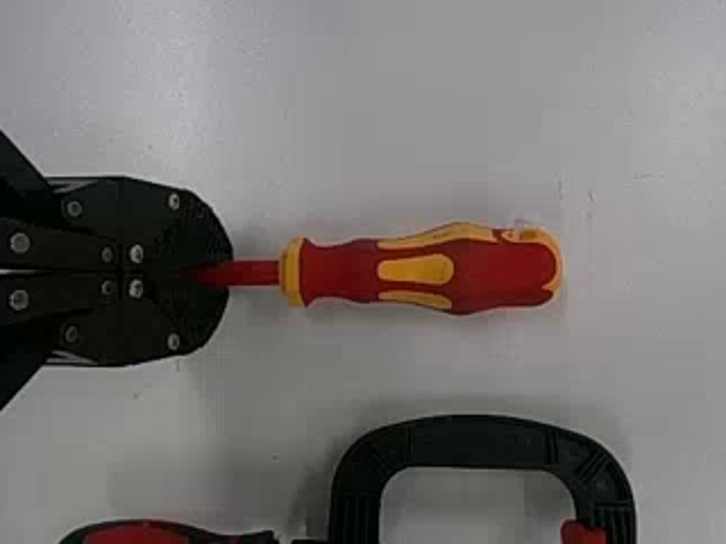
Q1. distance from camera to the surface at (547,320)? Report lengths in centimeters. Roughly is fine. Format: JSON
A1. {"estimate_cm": 18}

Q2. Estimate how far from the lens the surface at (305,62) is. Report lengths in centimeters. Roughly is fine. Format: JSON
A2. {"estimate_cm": 18}

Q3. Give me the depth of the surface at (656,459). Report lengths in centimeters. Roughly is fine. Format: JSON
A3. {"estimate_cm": 17}

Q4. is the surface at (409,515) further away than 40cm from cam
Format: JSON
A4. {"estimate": false}

